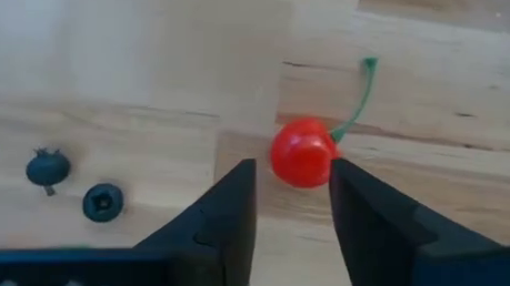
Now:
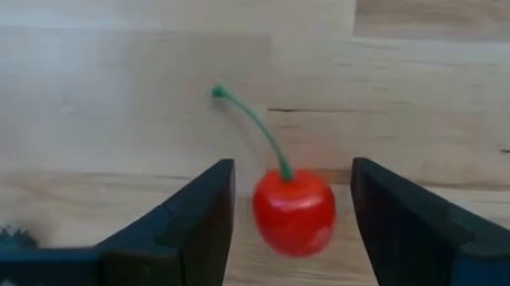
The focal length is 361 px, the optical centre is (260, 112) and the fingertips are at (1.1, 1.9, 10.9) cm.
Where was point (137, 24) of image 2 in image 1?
out of view
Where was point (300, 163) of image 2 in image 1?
[303, 110]
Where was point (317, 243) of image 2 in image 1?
[317, 178]
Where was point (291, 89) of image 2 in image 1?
[303, 48]
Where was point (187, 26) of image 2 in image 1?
out of view
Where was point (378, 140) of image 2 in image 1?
[366, 96]
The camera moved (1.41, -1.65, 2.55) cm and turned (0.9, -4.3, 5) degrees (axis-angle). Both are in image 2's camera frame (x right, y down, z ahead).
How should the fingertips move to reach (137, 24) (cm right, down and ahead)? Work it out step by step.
Match in image 1: out of view, so can't triangulate
Estimated depth ≈ 10.1 cm
Right of the camera = (x − centre x) × depth / focal length = (137 − 260) × 10.1 / 361 = -3.4 cm
Down from the camera = (y − centre y) × depth / focal length = (24 − 112) × 10.1 / 361 = -2.5 cm
Offset = (right, down, depth) − fingertips = (-3.4, -2.5, 10.1) − (1.1, 1.9, 10.9) = (-4.5, -4.4, -0.8) cm
Between the fingers? no
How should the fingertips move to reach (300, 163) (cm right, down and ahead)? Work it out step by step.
Match in image 1: (303, 110)
Lens distortion: small
Without the rotation = (303, 110) rotated by (-0.9, 4.3, -5) degrees = (331, 111)
Shift in y = 111 − 163 = -52 px
Pixels from centre = 111 − 112 = -1 px
Depth = (focal length × move down − pixels from centre × move ahead) / shift = (361 × (-1.65) − (-1) × 2.55) / (-52) = (-595.65 − (-2.55)) / (-52) = -593.1 / (-52) = 11.4 cm
Right of the camera = (x − centre x) × depth / focal length = (300 − 260) × 11.4 / 361 = 1.3 cm
Down from the camera = (y − centre y) × depth / focal length = (163 − 112) × 11.4 / 361 = 1.6 cm
Offset = (right, down, depth) − fingertips = (1.3, 1.6, 11.4) − (1.1, 1.9, 10.9) = (0.2, -0.3, 0.5) cm
Between the fingers? maybe
